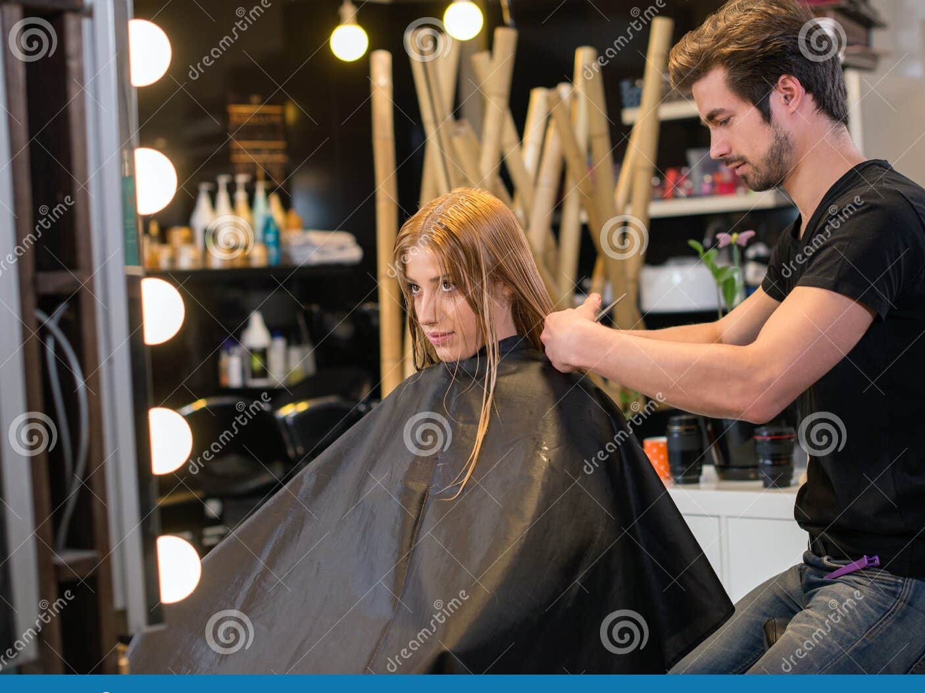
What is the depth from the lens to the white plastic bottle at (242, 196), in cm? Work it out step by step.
Opposite edges: (244, 172), (247, 224)
Physical size across the line of sight ≈ 21.7 cm
Size in the image = √((247 − 244)² + (224 − 172)²) = 52 px
Focal length ≈ 1070 px
Depth = focal length × physical size ÷ size in the image = 1070 × 21.7 ÷ 52 = 446.5 cm
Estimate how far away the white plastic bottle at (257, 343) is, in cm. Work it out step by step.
Opposite edges: (252, 312), (266, 381)
Physical size across the line of sight ≈ 30.0 cm
Size in the image = √((266 − 252)² + (381 − 312)²) = 70 px
Depth = focal length × physical size ÷ size in the image = 1070 × 30.0 ÷ 70 = 458.6 cm
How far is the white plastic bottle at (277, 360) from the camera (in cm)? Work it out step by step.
Opposite edges: (277, 335), (277, 385)
Physical size across the line of sight ≈ 21.3 cm
Size in the image = 385 − 335 = 50 px
Depth = focal length × physical size ÷ size in the image = 1070 × 21.3 ÷ 50 = 455.8 cm
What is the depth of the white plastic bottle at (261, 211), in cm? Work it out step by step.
Opposite edges: (260, 180), (260, 242)
Physical size across the line of sight ≈ 26.5 cm
Size in the image = 242 − 180 = 62 px
Depth = focal length × physical size ÷ size in the image = 1070 × 26.5 ÷ 62 = 457.3 cm
